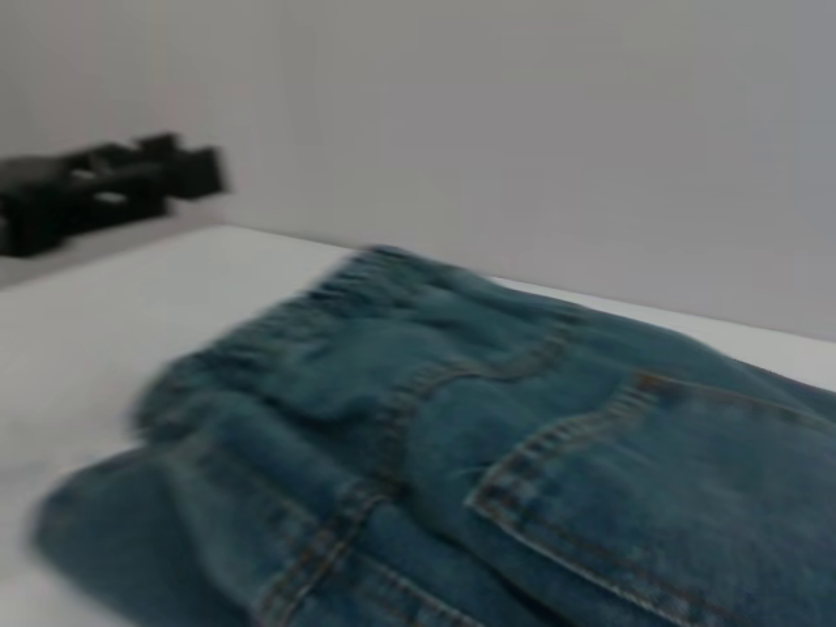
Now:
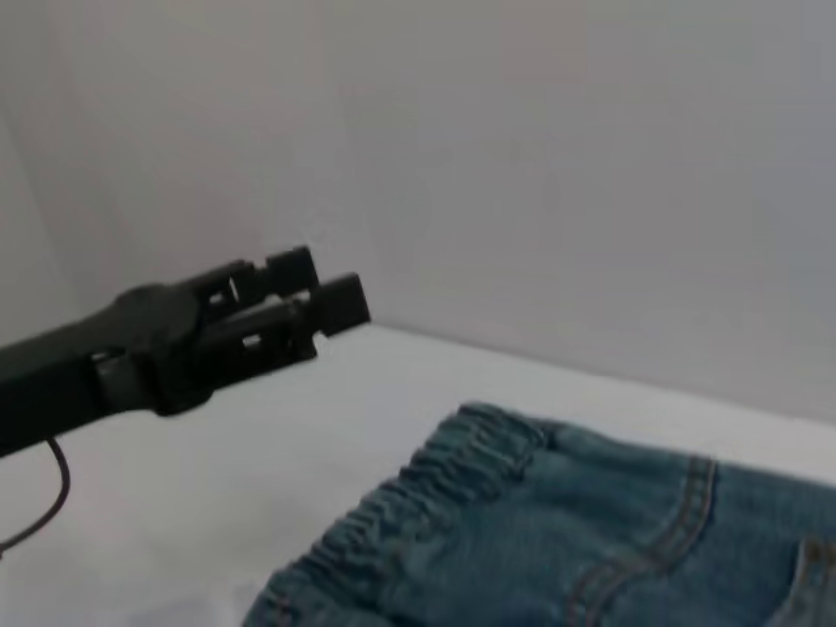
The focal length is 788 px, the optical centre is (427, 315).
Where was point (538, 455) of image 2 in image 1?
[427, 289]
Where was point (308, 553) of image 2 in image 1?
[200, 349]
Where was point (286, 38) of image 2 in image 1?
out of view
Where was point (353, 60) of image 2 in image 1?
out of view
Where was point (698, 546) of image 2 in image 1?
[544, 367]
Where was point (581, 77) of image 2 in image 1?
out of view
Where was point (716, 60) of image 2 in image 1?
out of view
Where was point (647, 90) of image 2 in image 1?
out of view
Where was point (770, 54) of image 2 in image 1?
out of view
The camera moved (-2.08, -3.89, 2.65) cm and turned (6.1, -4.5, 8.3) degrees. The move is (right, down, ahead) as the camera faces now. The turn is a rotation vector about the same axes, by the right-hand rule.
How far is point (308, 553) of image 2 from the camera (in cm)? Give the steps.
Same point in image 1: (200, 349)
Lens distortion: small
Without the rotation = (200, 349) rotated by (-6.1, 4.5, -8.3) degrees = (276, 460)
Parallax in y = 460 - 553 = -93 px
Pixels from centre = 460 - 315 = 145 px
Depth = (focal length * move down - pixels from centre * move ahead) / parallax = (788 * (-3.89) - 145 * 2.65) / (-93) = (-3065.32 - 384.25) / (-93) = -3449.57 / (-93) = 37.1 cm
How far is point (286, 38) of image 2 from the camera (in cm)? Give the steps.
Same point in image 1: out of view, so can't triangulate
Estimated depth ~ 59.7 cm
